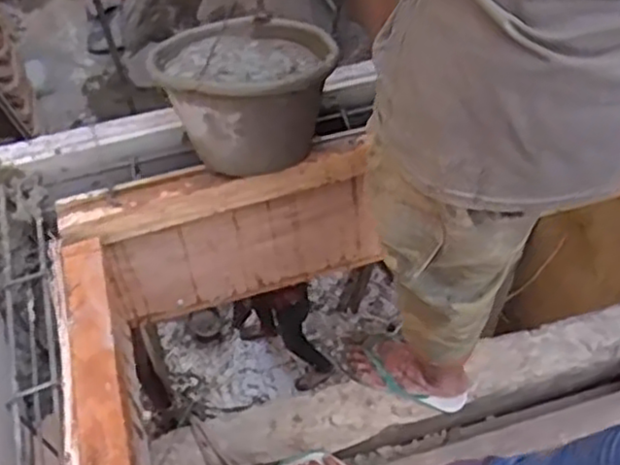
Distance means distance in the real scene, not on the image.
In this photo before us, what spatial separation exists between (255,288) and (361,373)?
0.834ft

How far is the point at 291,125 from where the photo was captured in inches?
37.88

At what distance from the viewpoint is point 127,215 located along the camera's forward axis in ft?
3.367

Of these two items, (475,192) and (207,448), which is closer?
(475,192)

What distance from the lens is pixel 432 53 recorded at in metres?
0.537

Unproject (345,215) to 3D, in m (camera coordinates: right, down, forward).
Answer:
(0.059, -0.029, 1.186)

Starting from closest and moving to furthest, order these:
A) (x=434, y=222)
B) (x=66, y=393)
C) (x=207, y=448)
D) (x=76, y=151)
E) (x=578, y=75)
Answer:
(x=578, y=75)
(x=434, y=222)
(x=66, y=393)
(x=76, y=151)
(x=207, y=448)

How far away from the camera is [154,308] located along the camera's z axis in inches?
48.31

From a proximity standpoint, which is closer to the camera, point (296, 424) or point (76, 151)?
point (76, 151)

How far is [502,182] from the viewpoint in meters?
0.584

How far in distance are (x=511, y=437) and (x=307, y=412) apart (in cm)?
40.8

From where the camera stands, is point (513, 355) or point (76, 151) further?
point (513, 355)

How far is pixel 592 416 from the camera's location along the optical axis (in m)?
1.380

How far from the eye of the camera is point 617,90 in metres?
0.507

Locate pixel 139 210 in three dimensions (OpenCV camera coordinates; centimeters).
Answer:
(-24.6, -3.2, 102.5)

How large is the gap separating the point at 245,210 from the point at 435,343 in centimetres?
37.8

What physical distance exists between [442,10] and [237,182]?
57.0 centimetres

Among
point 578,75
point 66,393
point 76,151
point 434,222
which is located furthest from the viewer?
point 76,151

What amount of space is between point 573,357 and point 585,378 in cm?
7.4

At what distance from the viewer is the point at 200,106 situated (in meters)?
0.950

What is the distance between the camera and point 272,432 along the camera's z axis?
49.84 inches

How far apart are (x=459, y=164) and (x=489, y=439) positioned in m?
0.934

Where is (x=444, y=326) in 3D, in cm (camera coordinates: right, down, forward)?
(17.1, 12.0, 90.4)
